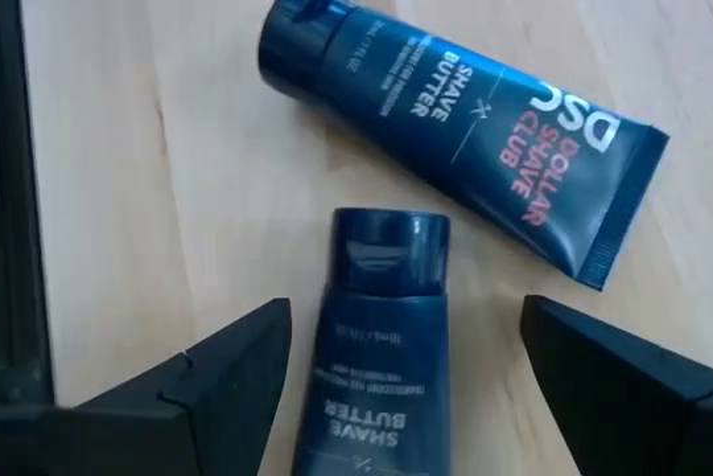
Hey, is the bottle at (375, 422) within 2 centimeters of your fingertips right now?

no

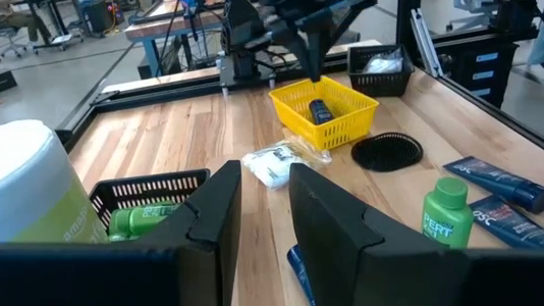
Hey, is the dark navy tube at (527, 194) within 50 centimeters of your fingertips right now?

yes

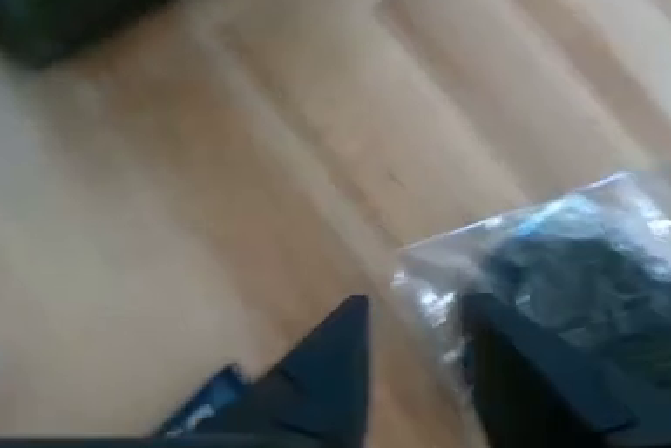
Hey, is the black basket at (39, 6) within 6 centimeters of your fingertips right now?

no

